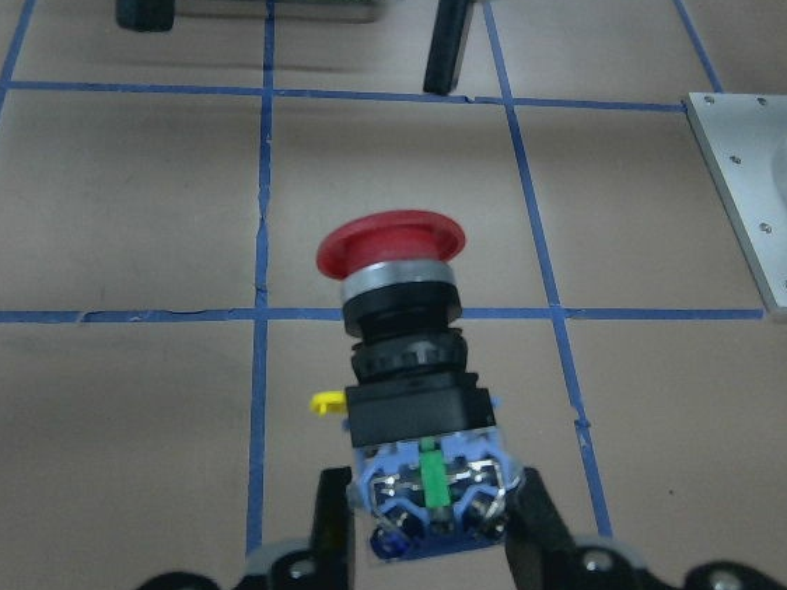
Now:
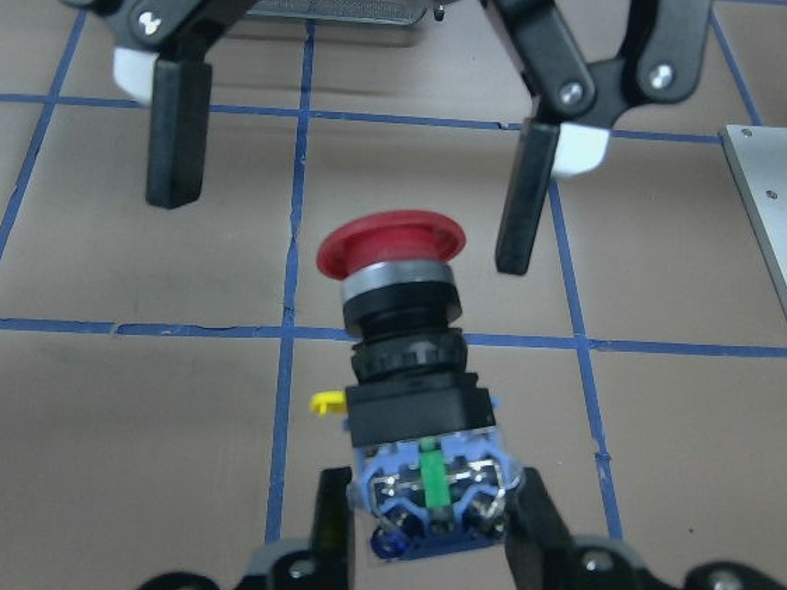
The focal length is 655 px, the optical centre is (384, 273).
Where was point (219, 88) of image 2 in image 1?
[178, 69]
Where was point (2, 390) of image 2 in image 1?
out of view
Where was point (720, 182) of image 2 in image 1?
[686, 150]
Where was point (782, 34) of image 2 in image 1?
[739, 3]
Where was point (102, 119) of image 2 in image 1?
[58, 103]
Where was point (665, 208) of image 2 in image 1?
[634, 176]
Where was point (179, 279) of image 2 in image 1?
[146, 264]
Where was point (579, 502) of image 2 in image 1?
[560, 469]
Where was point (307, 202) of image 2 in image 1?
[275, 182]
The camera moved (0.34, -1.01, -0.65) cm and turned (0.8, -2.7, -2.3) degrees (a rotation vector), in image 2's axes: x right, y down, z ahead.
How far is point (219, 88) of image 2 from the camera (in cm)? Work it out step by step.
Same point in image 1: (178, 69)
Lens distortion: small
With the camera's turn undone = (178, 69) rotated by (-0.8, 2.7, 2.3) degrees = (220, 74)
Parallax in y = 74 − 88 = -14 px
Pixels from centre = 74 − 273 = -199 px
Depth = (focal length × move down − pixels from centre × move ahead) ÷ parallax = (655 × (-1.01) − (-199) × (-0.65)) ÷ (-14) = (-661.55 − 129.35) ÷ (-14) = -790.9 ÷ (-14) = 56.5 cm
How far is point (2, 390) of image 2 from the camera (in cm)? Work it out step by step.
Same point in image 1: out of view, so can't triangulate
Depth ≈ 43.3 cm
